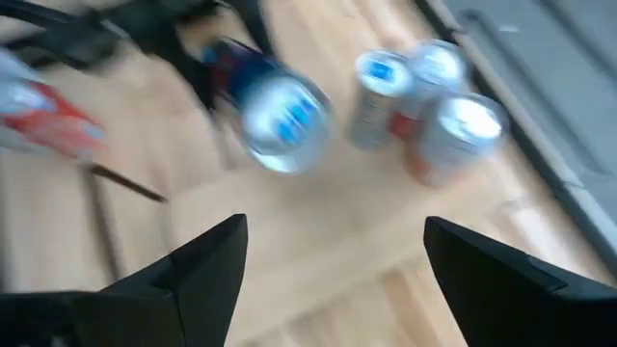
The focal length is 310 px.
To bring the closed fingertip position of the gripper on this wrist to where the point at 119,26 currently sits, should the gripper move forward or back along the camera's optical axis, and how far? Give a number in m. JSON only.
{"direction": "forward", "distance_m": 0.080}

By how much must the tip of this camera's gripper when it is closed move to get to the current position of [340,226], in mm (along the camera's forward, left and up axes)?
(277, -21, -46)

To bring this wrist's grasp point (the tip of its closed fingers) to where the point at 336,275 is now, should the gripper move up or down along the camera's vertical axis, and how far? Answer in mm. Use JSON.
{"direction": "down", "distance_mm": 102}

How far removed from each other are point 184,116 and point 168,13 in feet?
1.033

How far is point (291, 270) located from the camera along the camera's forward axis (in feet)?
1.214

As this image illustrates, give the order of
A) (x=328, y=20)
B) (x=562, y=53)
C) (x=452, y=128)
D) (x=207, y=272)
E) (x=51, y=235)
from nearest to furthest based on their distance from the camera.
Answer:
(x=207, y=272) < (x=452, y=128) < (x=51, y=235) < (x=328, y=20) < (x=562, y=53)

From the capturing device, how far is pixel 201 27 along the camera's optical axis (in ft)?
1.767

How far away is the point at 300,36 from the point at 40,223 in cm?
48.0

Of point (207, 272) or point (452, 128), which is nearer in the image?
point (207, 272)

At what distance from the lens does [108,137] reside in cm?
47.2

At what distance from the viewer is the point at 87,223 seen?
431 mm

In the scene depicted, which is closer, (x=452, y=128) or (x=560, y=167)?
(x=452, y=128)

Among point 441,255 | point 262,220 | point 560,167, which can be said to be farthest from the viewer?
point 560,167

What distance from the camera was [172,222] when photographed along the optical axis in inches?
15.26

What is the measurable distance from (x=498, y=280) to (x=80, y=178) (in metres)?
0.542

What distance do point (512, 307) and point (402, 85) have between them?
25.9cm

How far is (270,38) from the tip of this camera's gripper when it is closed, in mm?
166

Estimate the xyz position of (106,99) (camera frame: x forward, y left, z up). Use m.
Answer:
(0.493, 0.332, 0.118)

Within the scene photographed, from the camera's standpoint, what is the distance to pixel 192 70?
21.2 cm

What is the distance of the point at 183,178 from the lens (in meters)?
0.452

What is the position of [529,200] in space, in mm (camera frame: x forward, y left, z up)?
(441, -306, -38)

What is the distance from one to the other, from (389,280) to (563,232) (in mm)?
252

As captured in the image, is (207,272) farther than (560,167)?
No

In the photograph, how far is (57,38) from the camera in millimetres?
176

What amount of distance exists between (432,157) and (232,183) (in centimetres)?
24.4

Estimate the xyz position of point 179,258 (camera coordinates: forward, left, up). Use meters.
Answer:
(0.071, 0.031, -0.019)

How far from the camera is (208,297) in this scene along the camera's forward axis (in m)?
0.072
